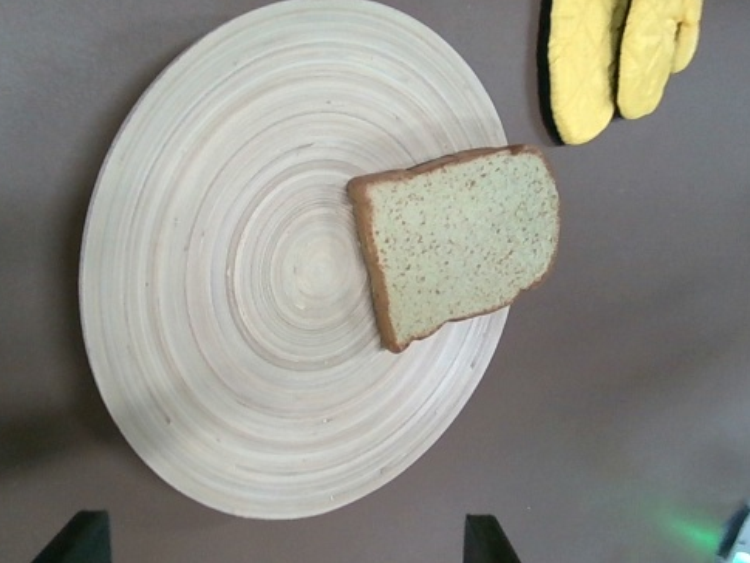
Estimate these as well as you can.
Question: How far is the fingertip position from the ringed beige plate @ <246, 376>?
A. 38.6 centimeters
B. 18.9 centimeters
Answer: B.

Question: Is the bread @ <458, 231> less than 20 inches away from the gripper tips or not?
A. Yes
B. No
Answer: A.

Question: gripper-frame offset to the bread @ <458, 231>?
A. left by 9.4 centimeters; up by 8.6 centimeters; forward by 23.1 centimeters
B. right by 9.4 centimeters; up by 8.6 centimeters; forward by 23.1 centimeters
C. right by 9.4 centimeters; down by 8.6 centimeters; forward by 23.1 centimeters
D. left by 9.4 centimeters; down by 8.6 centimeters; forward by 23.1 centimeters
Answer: B.

